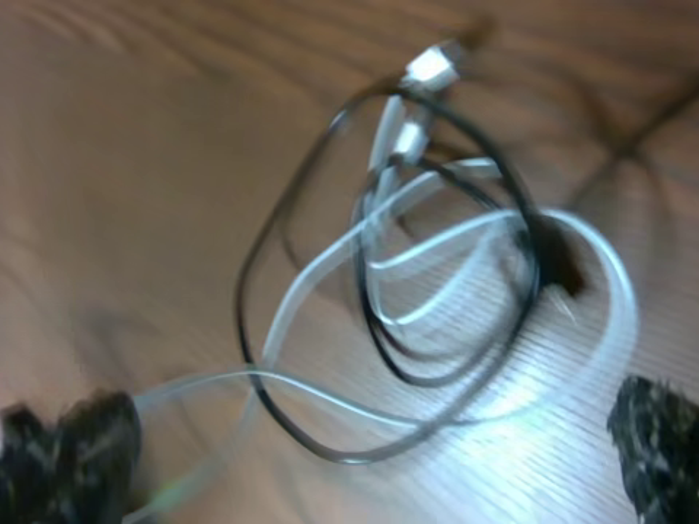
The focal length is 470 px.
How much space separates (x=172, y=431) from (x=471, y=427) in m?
0.244

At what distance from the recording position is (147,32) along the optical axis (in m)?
0.293

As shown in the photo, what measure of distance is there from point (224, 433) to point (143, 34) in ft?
0.864

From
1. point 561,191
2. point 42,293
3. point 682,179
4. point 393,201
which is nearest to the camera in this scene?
point 682,179

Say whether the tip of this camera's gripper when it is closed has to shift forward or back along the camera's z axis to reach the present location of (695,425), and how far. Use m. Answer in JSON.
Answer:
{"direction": "back", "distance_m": 0.024}

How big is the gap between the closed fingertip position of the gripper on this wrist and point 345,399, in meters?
0.166

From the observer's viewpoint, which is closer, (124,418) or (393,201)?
(124,418)

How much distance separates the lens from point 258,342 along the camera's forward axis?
0.288m

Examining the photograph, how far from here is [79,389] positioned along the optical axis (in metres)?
0.434

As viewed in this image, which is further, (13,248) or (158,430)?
(13,248)

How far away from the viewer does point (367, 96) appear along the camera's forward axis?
216 mm

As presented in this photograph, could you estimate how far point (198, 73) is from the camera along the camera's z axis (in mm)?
275

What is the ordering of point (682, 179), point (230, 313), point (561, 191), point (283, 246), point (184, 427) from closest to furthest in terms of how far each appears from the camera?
point (682, 179) → point (561, 191) → point (283, 246) → point (230, 313) → point (184, 427)

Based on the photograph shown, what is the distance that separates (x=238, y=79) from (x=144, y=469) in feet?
1.059

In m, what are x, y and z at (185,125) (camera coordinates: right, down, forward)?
(-0.099, -0.083, 0.289)

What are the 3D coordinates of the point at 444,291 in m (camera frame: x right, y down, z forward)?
(0.043, 0.013, 0.212)

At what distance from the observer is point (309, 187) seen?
0.802ft

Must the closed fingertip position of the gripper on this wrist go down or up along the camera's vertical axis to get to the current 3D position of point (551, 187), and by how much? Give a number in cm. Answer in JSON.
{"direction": "up", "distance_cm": 6.3}

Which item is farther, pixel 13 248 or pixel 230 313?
pixel 13 248

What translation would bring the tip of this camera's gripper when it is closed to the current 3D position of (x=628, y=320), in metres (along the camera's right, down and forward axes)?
(0.101, -0.012, 0.077)

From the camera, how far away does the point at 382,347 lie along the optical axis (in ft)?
0.777

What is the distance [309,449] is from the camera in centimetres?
28.0

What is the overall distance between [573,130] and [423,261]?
0.082m

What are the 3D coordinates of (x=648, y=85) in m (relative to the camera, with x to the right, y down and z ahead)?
(0.101, -0.060, 0.155)

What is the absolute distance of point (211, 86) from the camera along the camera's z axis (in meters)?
0.270

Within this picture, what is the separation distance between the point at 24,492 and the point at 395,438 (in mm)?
196

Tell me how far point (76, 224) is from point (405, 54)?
31.0 cm
